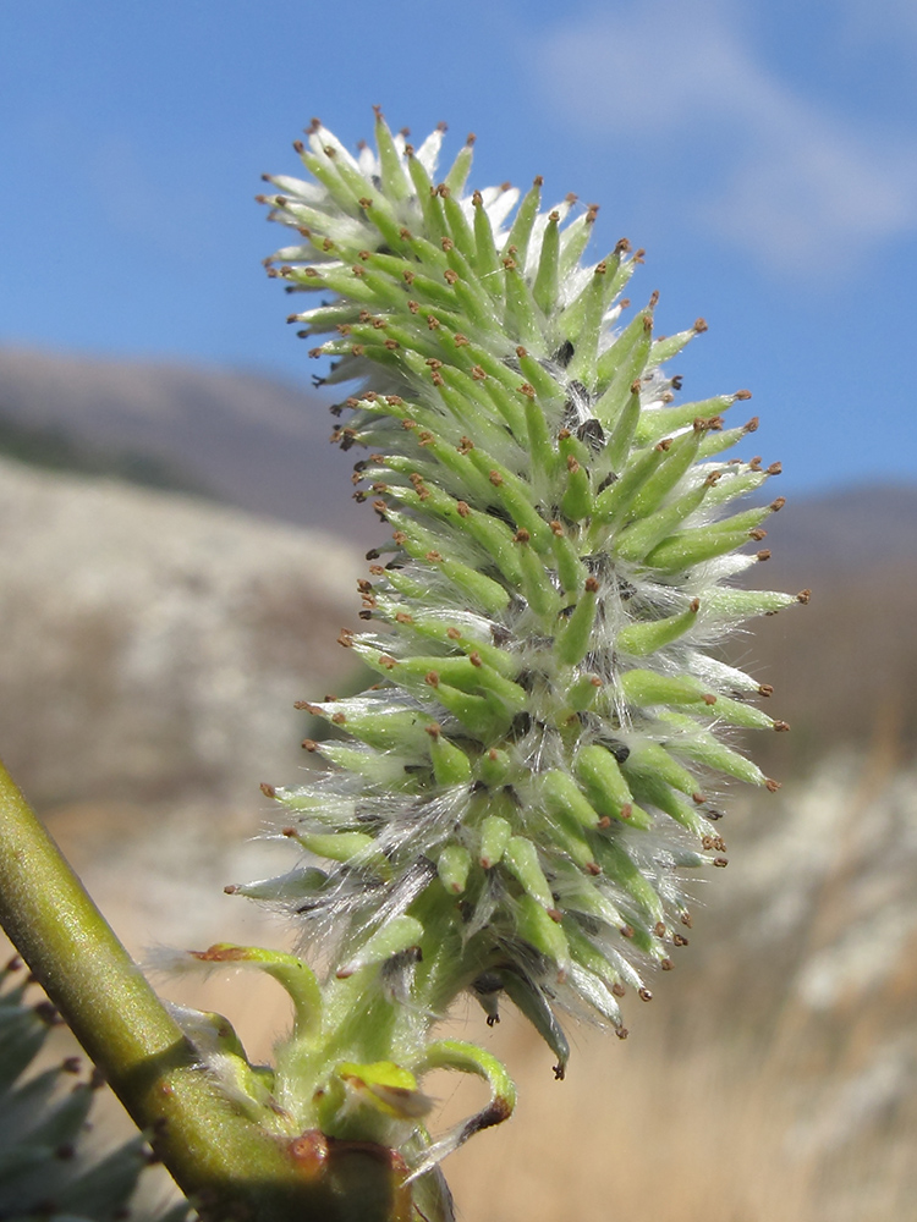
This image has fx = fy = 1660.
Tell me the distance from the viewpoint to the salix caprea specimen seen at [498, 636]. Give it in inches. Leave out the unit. 2.8
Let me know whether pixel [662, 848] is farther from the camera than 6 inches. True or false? false
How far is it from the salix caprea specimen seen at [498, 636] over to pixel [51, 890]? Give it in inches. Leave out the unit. 0.8
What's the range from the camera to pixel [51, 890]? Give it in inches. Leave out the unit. 2.4
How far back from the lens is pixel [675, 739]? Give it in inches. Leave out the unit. 2.7
